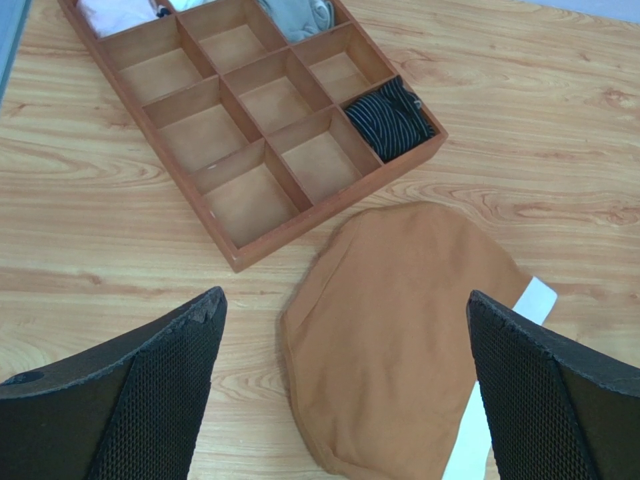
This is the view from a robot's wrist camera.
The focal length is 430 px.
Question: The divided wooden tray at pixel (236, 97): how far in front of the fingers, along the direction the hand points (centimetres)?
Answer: 30.3 cm

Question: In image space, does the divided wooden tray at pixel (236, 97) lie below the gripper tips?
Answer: no

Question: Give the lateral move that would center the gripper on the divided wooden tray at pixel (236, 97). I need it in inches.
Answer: 4.4 in to the left

